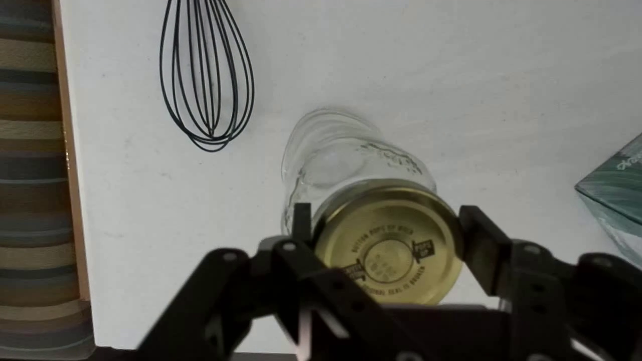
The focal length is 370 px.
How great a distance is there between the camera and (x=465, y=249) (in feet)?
0.51

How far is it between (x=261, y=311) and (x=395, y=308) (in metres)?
0.04

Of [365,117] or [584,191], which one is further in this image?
[584,191]

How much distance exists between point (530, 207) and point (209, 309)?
1.189ft

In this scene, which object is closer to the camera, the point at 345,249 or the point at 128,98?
the point at 345,249

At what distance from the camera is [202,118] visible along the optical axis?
0.993 ft

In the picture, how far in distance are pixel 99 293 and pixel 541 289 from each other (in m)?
0.40

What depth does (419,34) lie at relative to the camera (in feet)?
1.00

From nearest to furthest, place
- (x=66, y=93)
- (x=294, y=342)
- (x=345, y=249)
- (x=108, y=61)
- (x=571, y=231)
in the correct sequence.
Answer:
1. (x=294, y=342)
2. (x=345, y=249)
3. (x=108, y=61)
4. (x=66, y=93)
5. (x=571, y=231)

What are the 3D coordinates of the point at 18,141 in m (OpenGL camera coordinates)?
(-0.292, 0.039, -0.355)

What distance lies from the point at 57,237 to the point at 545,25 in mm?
514

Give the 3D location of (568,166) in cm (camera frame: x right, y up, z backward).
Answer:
(23.7, 1.5, -35.3)

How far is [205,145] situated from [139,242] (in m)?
0.12

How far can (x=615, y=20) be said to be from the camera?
31.2cm

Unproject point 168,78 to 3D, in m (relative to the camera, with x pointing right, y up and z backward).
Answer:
(-0.124, 0.085, -0.300)

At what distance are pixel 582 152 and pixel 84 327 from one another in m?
0.58

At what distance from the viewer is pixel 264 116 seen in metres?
0.32

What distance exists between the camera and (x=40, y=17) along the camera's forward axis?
32.8cm

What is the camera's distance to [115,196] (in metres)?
0.33

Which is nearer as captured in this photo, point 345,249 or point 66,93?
point 345,249

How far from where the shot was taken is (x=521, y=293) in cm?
9.3

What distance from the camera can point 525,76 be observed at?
322mm

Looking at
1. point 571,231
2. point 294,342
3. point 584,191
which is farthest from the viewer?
point 571,231
